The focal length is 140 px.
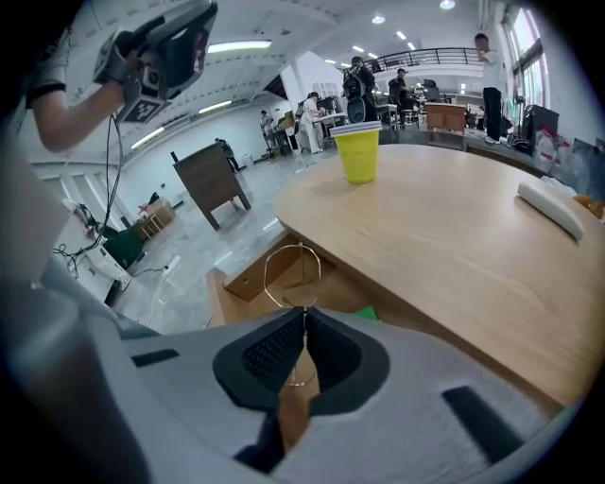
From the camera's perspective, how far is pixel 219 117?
3.947m

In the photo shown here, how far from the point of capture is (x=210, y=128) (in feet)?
13.089

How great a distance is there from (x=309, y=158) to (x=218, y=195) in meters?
2.322

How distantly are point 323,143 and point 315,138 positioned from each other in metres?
0.361

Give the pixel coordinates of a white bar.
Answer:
[551,208]

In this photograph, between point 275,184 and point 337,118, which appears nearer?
point 275,184

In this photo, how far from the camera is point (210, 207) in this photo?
1240 mm

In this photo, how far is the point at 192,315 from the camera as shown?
63.3 cm

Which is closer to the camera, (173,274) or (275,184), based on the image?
(173,274)

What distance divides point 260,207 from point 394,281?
4.998 ft

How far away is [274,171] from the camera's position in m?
2.761

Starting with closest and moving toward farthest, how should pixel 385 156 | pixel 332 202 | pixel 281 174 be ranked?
pixel 332 202 < pixel 385 156 < pixel 281 174

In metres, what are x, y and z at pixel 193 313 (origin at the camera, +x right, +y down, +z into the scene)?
(-0.638, 0.437, 0.641)

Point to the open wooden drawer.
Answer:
[248,275]

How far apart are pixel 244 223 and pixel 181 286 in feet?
2.483

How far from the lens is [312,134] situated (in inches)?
121.01

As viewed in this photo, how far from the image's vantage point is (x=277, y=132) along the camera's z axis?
409.8 cm

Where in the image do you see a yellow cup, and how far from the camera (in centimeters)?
(358, 151), 16.9 centimeters

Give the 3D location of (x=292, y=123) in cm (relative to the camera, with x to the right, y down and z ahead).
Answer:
(-35.4, -350.2, 367.5)

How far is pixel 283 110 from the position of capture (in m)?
4.730
